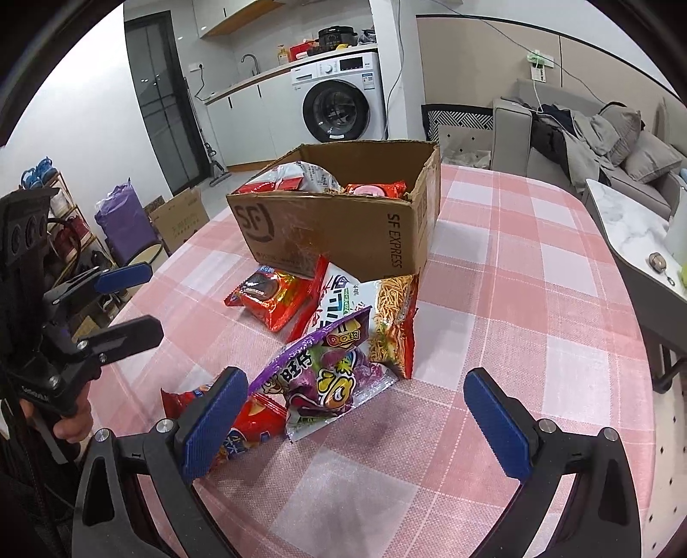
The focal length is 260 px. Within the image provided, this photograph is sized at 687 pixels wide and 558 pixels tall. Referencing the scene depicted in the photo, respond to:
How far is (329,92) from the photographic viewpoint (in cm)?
136.4

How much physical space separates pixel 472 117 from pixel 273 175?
202.9 cm

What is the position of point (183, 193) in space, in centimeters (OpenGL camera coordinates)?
(-103.3, 62.1, -123.7)

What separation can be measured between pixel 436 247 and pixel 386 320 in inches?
6.04

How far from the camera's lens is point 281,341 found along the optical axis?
0.771 feet

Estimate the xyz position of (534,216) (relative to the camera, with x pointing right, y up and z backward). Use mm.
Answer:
(272, 122, -321)

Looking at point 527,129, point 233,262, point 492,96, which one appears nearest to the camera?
point 233,262

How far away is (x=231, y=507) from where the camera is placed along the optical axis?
0.131m

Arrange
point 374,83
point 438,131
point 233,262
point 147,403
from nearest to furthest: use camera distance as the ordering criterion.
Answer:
1. point 147,403
2. point 233,262
3. point 374,83
4. point 438,131

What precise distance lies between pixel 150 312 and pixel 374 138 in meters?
1.656

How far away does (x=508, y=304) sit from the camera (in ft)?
0.732

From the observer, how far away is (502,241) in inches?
11.34

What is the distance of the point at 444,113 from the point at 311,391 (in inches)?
85.89

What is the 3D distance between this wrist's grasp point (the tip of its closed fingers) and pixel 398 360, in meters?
0.059

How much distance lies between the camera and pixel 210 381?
215mm

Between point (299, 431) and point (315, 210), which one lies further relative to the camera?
point (315, 210)

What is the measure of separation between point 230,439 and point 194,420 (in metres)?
0.111

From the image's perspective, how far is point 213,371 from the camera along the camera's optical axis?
8.74 inches

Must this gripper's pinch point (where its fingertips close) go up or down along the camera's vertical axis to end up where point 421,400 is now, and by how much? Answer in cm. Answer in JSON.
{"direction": "down", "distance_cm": 3.9}

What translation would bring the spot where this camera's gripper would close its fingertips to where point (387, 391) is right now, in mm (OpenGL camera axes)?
(22, -34, -58)

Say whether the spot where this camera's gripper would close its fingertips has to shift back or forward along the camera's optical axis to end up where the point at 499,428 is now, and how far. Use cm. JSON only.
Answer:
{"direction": "back", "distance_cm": 5.6}

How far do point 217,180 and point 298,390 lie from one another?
288.4cm

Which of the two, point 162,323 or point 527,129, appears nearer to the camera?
point 162,323

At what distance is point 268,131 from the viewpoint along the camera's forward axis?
6.121 feet

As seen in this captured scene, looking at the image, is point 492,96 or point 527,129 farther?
point 492,96

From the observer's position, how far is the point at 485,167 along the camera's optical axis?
1.522 metres

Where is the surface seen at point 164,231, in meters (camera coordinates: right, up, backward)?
(-1.089, 0.372, -1.176)
